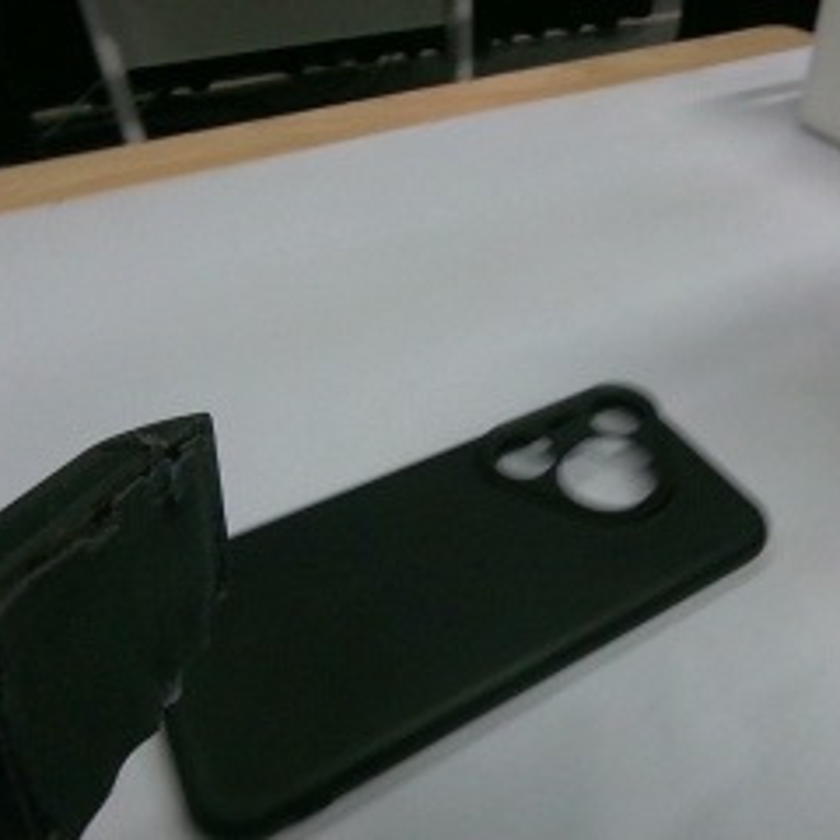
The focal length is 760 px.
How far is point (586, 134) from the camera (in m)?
0.426
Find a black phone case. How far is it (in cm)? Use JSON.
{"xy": [421, 593], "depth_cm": 19.2}
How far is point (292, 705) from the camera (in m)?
0.169
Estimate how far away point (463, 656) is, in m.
0.180
